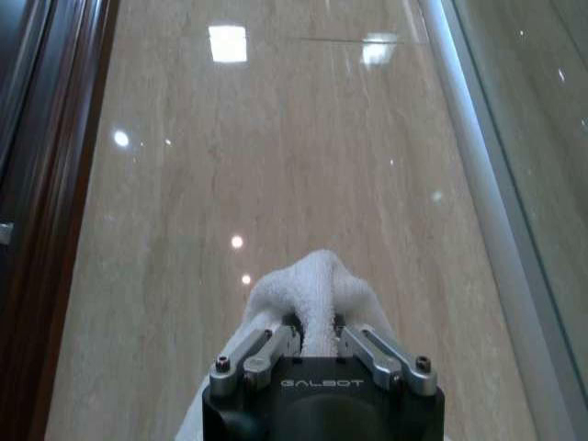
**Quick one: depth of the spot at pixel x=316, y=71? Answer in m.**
0.414 m

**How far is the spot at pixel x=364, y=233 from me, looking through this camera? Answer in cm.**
34.2 cm

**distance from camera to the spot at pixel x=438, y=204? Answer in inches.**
14.3 in

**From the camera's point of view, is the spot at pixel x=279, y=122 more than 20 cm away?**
Yes

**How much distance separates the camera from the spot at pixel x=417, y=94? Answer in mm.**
415 mm

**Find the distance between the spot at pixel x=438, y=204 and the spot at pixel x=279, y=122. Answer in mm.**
211 mm

